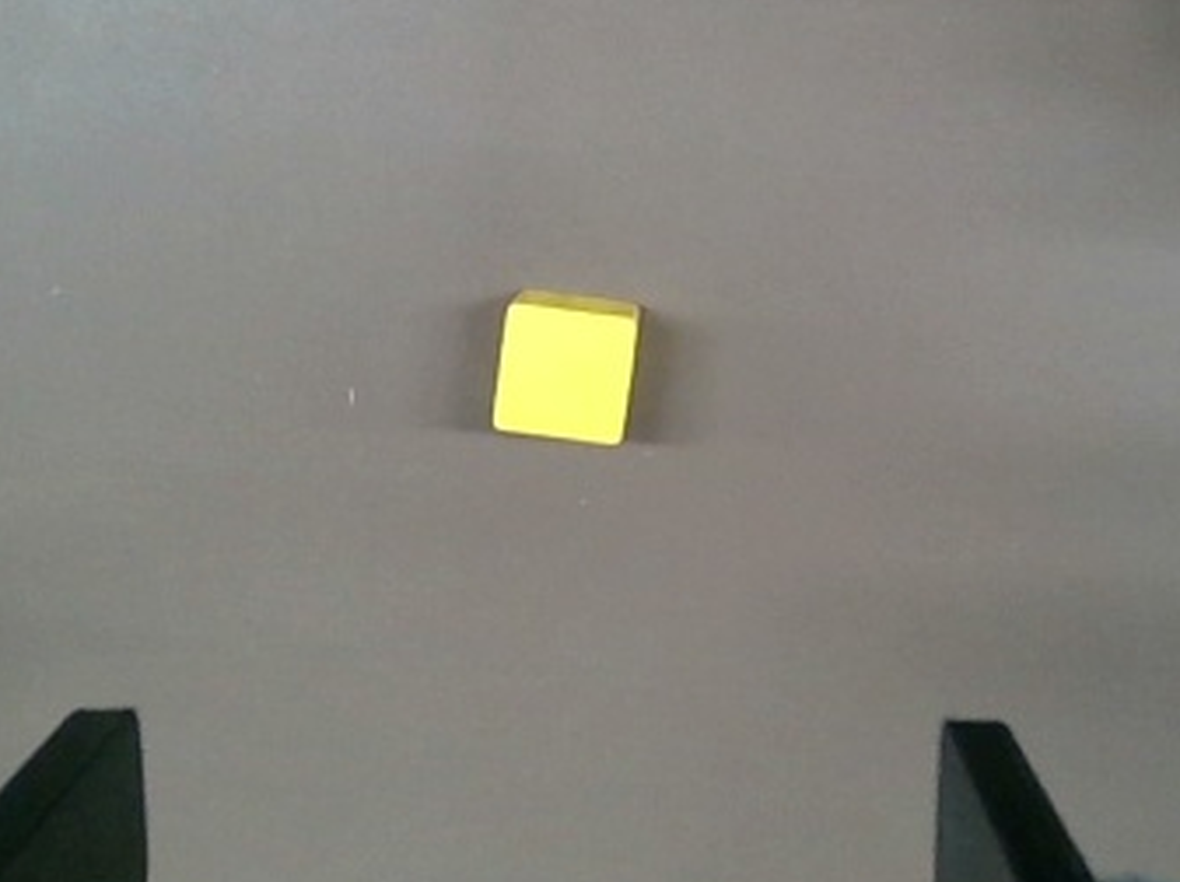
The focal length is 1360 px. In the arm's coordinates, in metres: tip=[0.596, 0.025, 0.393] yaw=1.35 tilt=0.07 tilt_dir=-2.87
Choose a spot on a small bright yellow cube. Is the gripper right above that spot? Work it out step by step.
Small bright yellow cube: at (568, 344)
Where the gripper would land: (636, 366)
Gap right in the picture ~ -0.026 m
Gap up in the picture ~ 0.009 m
Picture right, in the arm's axes = (cos(yaw), sin(yaw)) = (cos(1.35), sin(1.35)) = (0.219, 0.976)
Picture up, in the arm's axes = (-sin(yaw), cos(yaw)) = (-0.976, 0.219)
Move = gap right * picture right + gap up * picture up = -0.026 * (0.219, 0.976) + 0.009 * (-0.976, 0.219) = (-0.014, -0.023) m
Target = tip + move = (0.596, 0.025) + (-0.014, -0.023) = (0.582, 0.002) m
Distance to move = sqrt((-0.014)**2 + (-0.023)**2) = 0.027 m
Lined up (within 0.02 m)? 0.027 >= 0.02, so no
